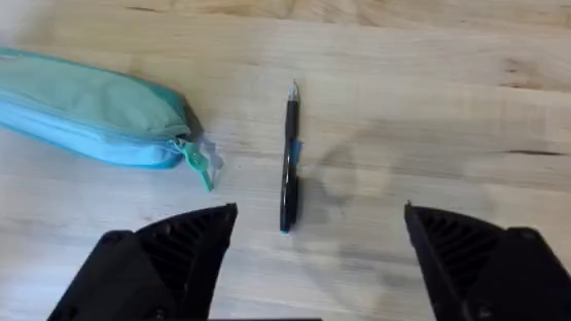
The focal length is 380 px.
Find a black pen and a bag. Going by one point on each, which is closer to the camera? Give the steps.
Black pen: at (288, 181), depth ≈ 36.9 cm
Bag: at (97, 111), depth ≈ 29.7 cm
Depths: 29.7 < 36.9
Closer: bag
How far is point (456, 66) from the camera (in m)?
0.355
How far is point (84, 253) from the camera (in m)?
0.399
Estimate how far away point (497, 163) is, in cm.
35.7
